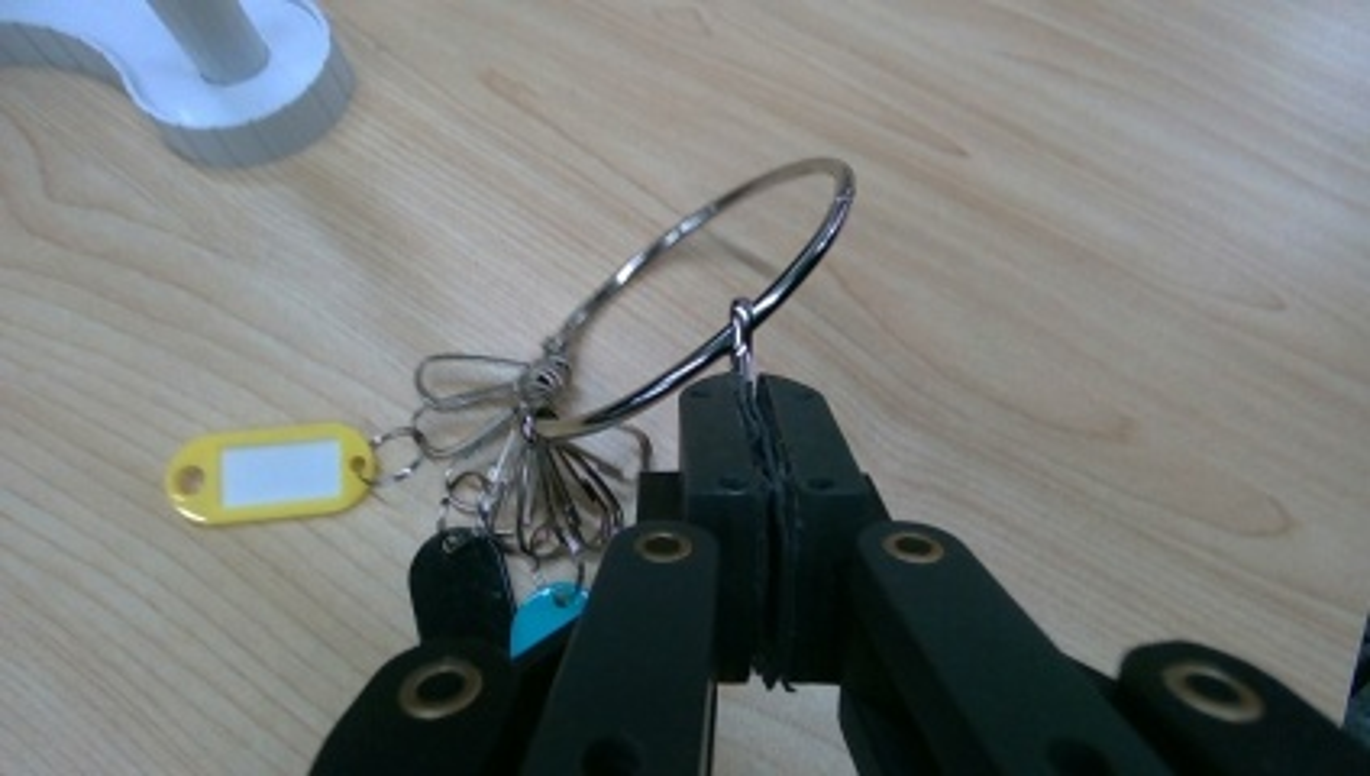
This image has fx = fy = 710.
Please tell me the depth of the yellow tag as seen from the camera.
about 0.168 meters
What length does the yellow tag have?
about 0.049 meters
